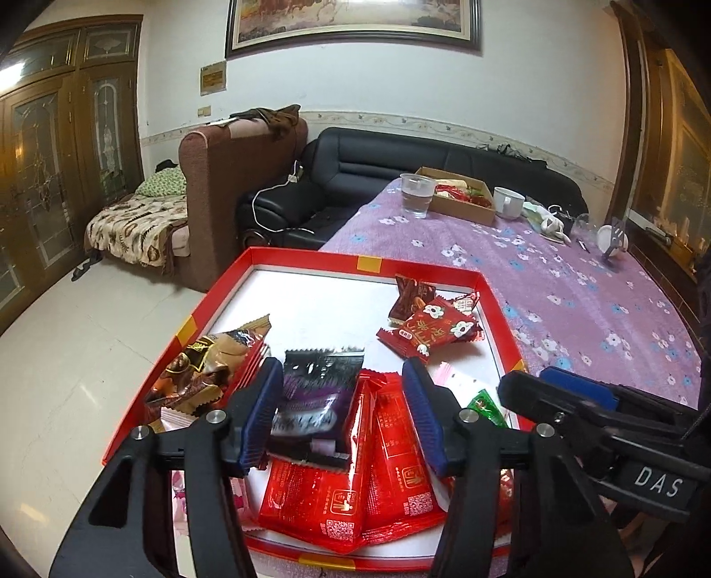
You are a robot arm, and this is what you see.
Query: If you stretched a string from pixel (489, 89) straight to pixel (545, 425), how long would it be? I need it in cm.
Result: 196.5 centimeters.
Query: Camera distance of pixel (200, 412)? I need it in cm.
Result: 12.6 centimeters.
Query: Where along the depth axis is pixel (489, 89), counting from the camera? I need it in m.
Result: 1.204 meters.
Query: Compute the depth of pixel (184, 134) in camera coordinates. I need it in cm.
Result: 199.5 centimeters.
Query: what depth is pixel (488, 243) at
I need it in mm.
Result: 428 millimeters.
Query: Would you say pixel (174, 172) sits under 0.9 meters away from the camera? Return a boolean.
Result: False
